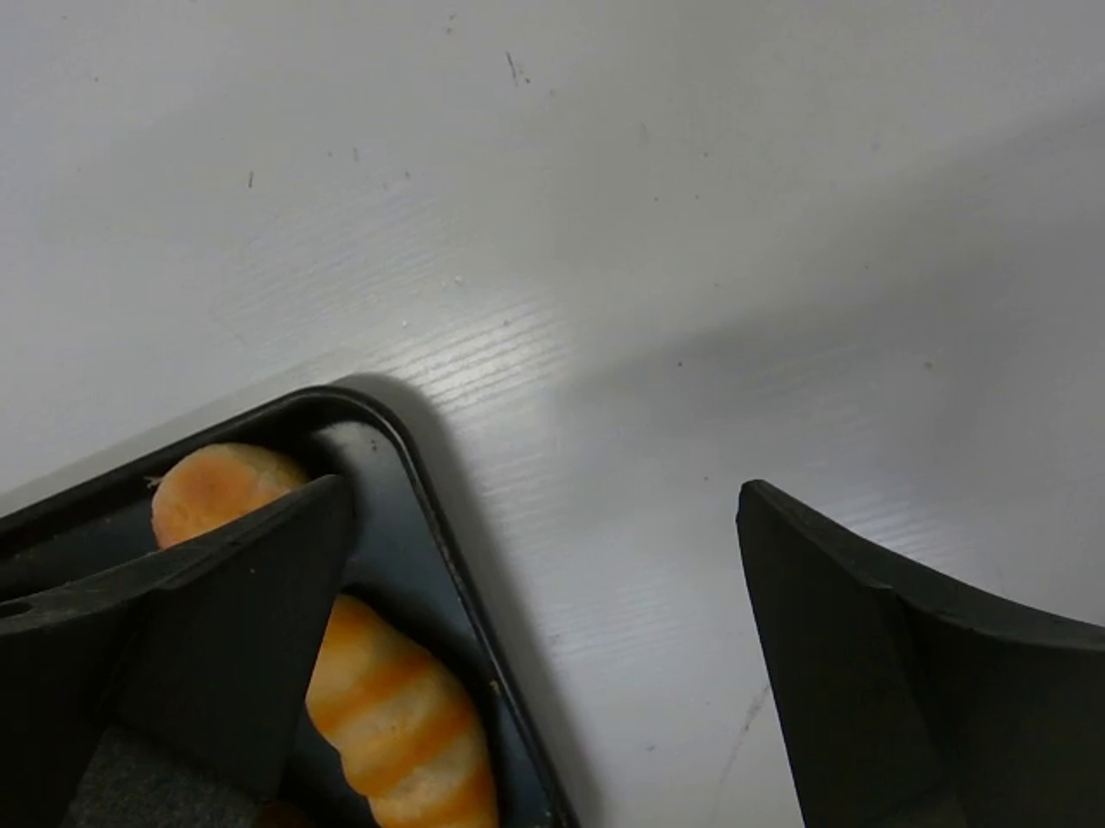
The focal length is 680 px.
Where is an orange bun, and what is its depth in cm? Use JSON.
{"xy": [225, 482], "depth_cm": 25.6}
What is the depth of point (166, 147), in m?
0.277
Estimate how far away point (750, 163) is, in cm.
24.6
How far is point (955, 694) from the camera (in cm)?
6.4
